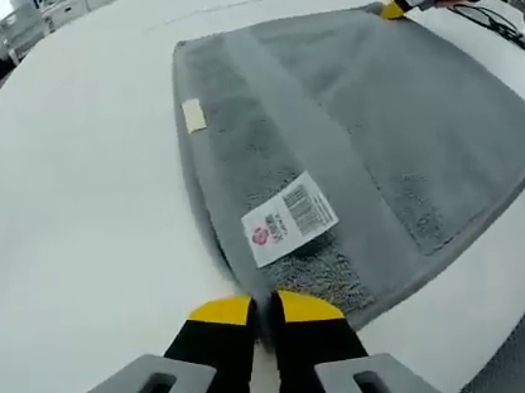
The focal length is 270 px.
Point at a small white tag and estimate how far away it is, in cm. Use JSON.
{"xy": [298, 216], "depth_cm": 13.1}
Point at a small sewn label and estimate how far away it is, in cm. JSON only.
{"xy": [193, 115], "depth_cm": 20.5}
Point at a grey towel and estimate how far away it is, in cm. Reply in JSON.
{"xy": [418, 146], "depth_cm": 17.4}
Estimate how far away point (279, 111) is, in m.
0.202
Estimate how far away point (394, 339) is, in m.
0.108
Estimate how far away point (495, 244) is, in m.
0.131
